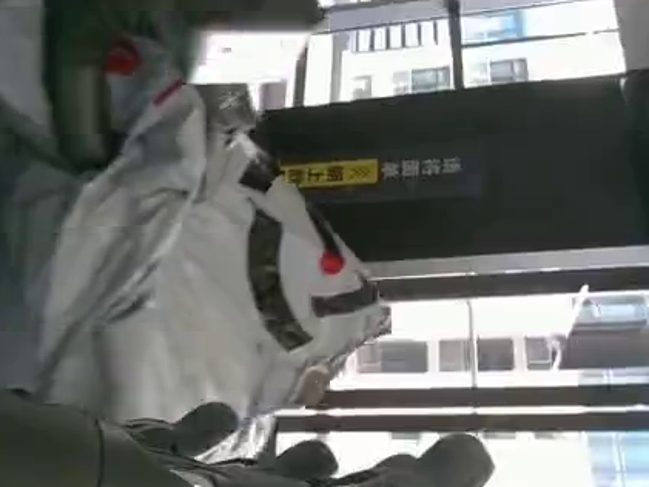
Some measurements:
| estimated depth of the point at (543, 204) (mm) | 484 |
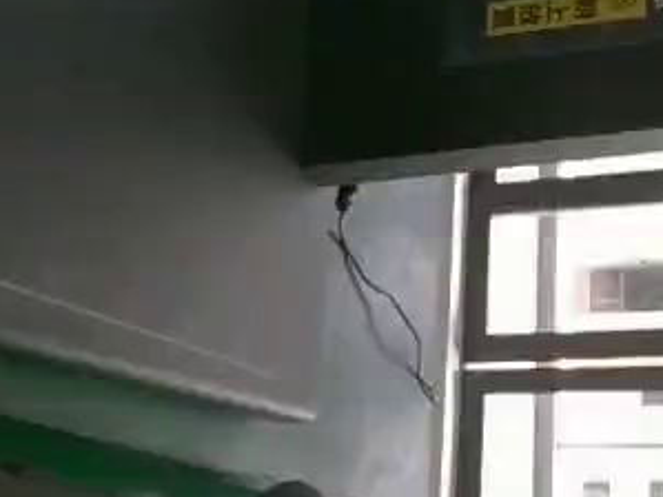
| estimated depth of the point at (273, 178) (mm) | 587 |
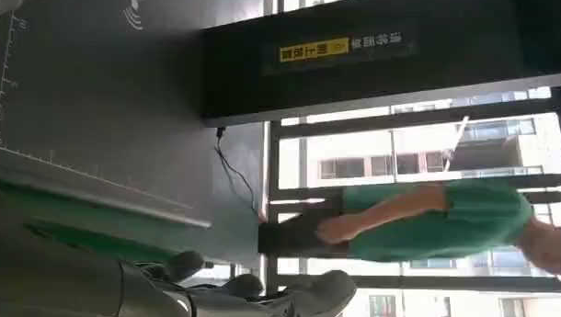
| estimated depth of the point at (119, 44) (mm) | 405 |
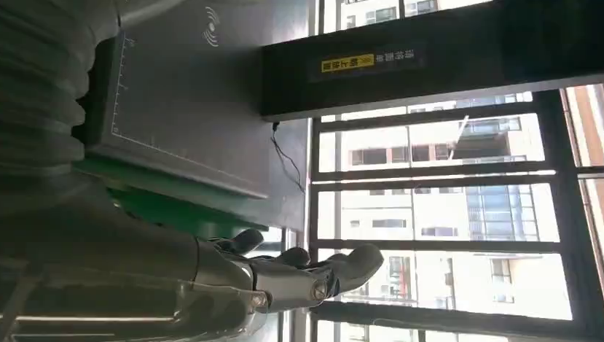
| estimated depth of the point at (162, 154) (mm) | 356 |
